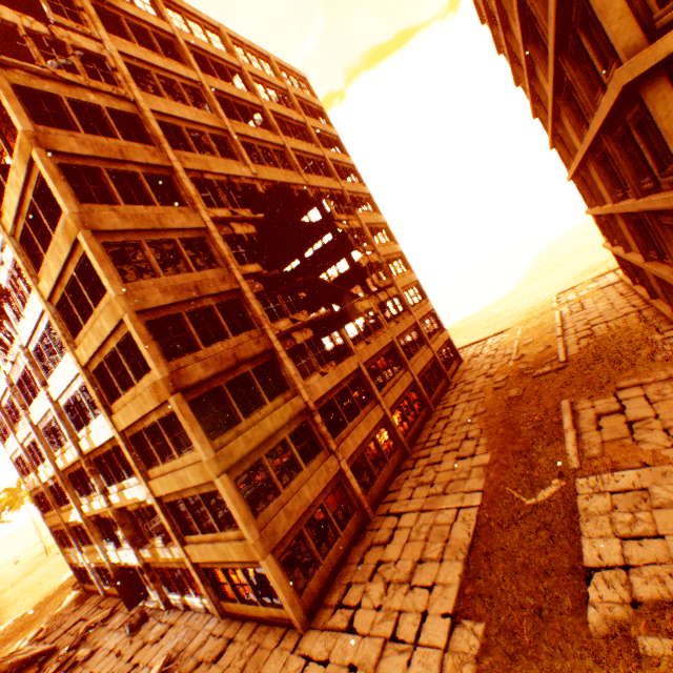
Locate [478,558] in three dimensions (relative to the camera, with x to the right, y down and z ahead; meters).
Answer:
(4.25, 6.64, 10.04)

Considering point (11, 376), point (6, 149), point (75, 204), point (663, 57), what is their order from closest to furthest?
point (663, 57) → point (75, 204) → point (6, 149) → point (11, 376)

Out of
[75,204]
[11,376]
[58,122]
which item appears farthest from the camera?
[11,376]

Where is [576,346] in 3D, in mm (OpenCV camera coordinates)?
(14415, 599, 20188)

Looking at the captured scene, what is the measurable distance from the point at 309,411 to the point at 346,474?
3180 mm

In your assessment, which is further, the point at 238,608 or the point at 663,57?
the point at 238,608

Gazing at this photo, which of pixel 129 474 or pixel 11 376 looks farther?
pixel 11 376

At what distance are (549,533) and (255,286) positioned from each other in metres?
13.9

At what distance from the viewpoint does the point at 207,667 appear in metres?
11.6

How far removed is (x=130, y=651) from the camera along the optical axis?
1477cm

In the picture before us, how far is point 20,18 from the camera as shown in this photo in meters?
12.2

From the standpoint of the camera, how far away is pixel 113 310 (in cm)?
1105

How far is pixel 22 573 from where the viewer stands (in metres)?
44.6

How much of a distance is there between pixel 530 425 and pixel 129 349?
61.1 ft

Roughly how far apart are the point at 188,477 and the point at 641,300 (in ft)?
91.6

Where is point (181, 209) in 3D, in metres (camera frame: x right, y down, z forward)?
(-6.54, -5.35, 14.20)

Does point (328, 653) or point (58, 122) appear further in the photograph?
point (58, 122)

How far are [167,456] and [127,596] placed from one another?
23.4 ft

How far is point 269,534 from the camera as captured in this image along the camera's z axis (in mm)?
11219

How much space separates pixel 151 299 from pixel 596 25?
568 inches

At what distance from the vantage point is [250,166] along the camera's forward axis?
739 inches

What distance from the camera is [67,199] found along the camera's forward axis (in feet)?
35.5

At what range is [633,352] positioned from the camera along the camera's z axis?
1572cm
